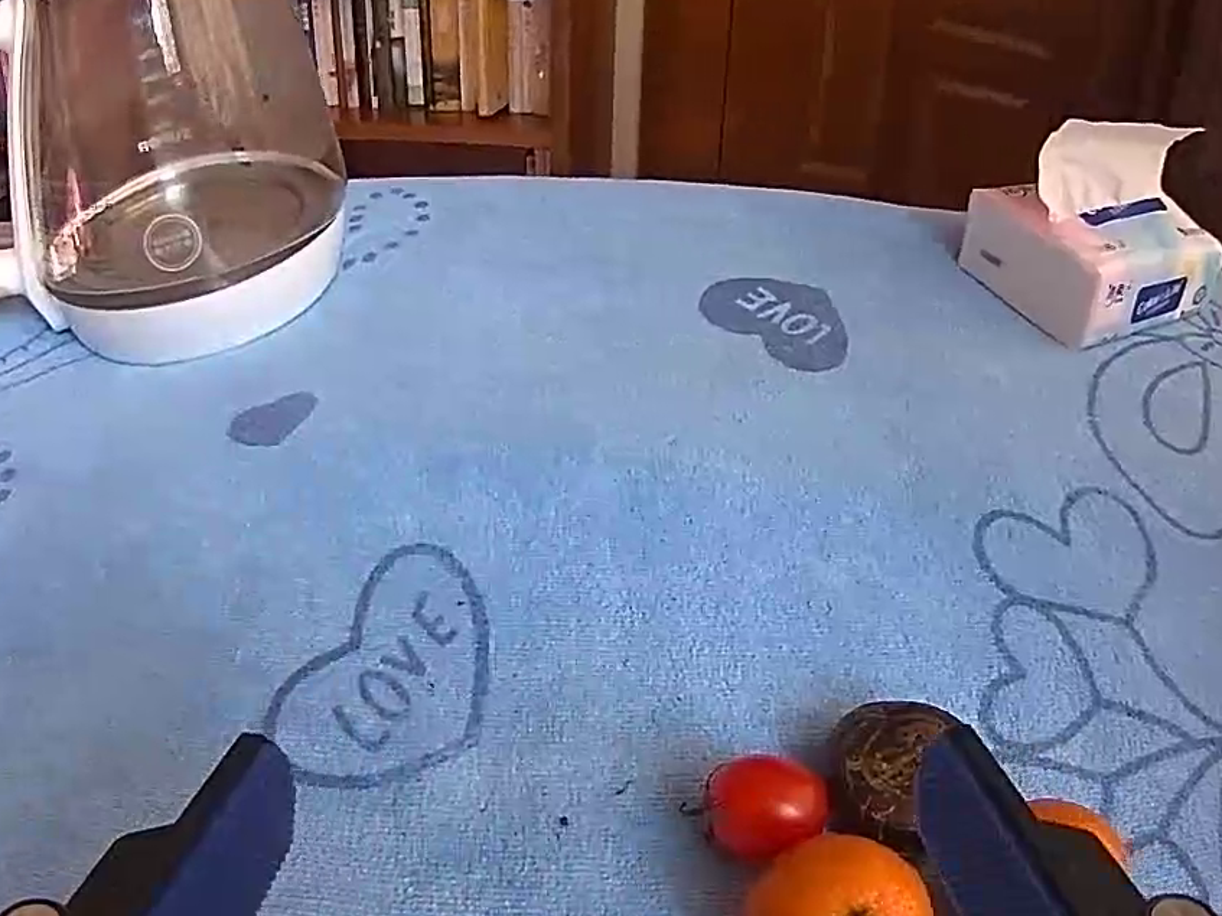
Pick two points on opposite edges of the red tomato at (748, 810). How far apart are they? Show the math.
Real span ≈ 2.8 cm
Edge pixels: (709, 833), (816, 773)
Span in the image = √((816 - 709)² + (833 - 773)²) = 123 px
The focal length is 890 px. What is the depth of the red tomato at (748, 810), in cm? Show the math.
Depth = focal length × real span / span in the image = 890 × 2.8 / 123 = 20.3 cm
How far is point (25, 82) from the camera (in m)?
0.279
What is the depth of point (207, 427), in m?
0.306
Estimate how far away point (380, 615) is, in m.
0.247
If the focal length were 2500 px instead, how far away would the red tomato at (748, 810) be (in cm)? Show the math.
Depth = focal length × real span / span in the image = 2500 × 2.8 / 123 = 56.9 cm
